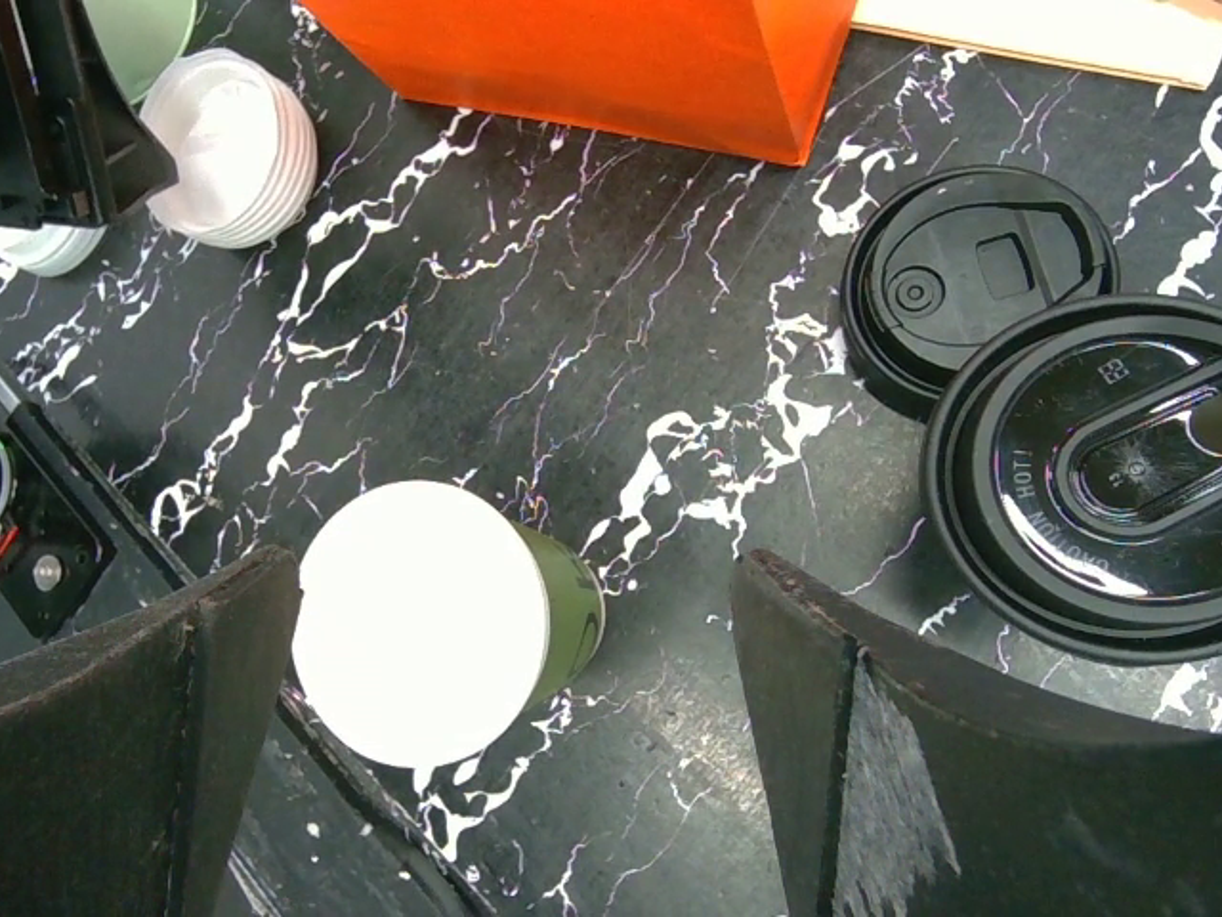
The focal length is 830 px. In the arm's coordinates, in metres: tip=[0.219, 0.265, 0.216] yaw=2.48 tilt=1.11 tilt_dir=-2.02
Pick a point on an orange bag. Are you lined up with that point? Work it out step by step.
Orange bag: at (703, 75)
Where the gripper would land if lowered straight down: (717, 597)
Error right in the picture ≈ 0.018 m
Error up in the picture ≈ 0.177 m
Picture right, in the arm's axes = (cos(yaw), sin(yaw)) = (cos(2.48), sin(2.48)) = (-0.789, 0.614)
Picture up, in the arm's axes = (-sin(yaw), cos(yaw)) = (-0.614, -0.789)
Move = error right · picture right + error up · picture up = 0.018 · (-0.789, 0.614) + 0.177 · (-0.614, -0.789) = (-0.123, -0.129) m
Target = tip + move = (0.219, 0.265) + (-0.123, -0.129) = (0.096, 0.136) m
Length of the move = √((-0.123)² + (-0.129)²) = 0.178 m
Lined up (within 0.02 m)? 0.178 ≥ 0.02, so no
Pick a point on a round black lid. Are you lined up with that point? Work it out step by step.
Round black lid: at (1142, 440)
Where the gripper would land if lowered straight down: (717, 597)
Error right in the picture ≈ 0.120 m
Error up in the picture ≈ 0.030 m
Picture right, in the arm's axes = (cos(yaw), sin(yaw)) = (cos(2.48), sin(2.48)) = (-0.789, 0.614)
Picture up, in the arm's axes = (-sin(yaw), cos(yaw)) = (-0.614, -0.789)
Move = error right · picture right + error up · picture up = 0.120 · (-0.789, 0.614) + 0.030 · (-0.614, -0.789) = (-0.113, 0.050) m
Target = tip + move = (0.219, 0.265) + (-0.113, 0.050) = (0.106, 0.315) m
Length of the move = √((-0.113)² + 0.050²) = 0.124 m
Lined up (within 0.02 m)? 0.124 ≥ 0.02, so no
